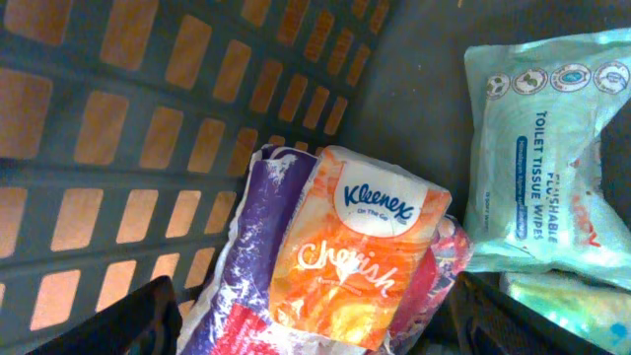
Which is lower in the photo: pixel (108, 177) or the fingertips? the fingertips
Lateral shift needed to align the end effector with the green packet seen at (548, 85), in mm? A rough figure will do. right: 108 millimeters
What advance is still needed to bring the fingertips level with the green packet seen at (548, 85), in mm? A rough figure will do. 80 millimeters
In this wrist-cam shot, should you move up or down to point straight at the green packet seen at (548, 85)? up
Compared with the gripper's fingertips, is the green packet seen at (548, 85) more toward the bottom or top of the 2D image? top
